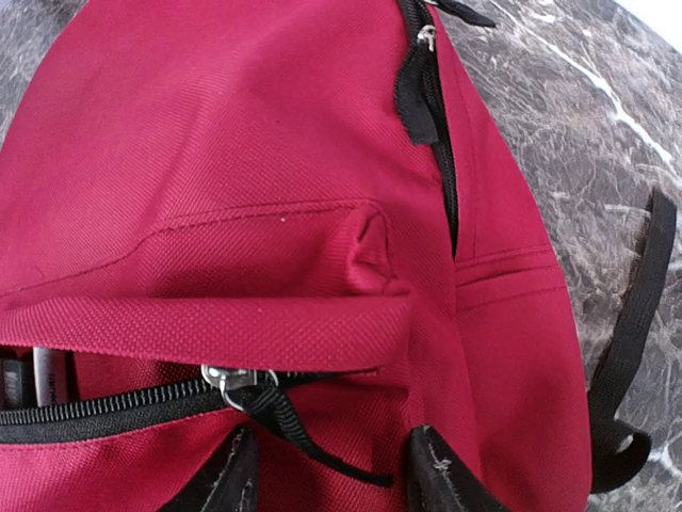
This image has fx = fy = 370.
Prompt: what is distance of the spot at x=620, y=139 to the camera
Response: 18.4 centimetres

Prompt: Say how far the spot at x=620, y=139 is from the spot at x=459, y=433.
Response: 21.8 centimetres

Prompt: Can you tell how far the spot at x=459, y=323 is from the camera?
Response: 13.7 centimetres

Prompt: Can you tell me whether the spot at x=83, y=56 or the spot at x=459, y=433 is closer to the camera?
Response: The spot at x=459, y=433

Prompt: Let me know the depth of the spot at x=452, y=76.
Response: 13.0 centimetres

Prompt: From the camera, how far is the spot at x=460, y=454?
Response: 11.3 centimetres

Prompt: Say the depth of the spot at x=585, y=442.
Response: 11.9 centimetres

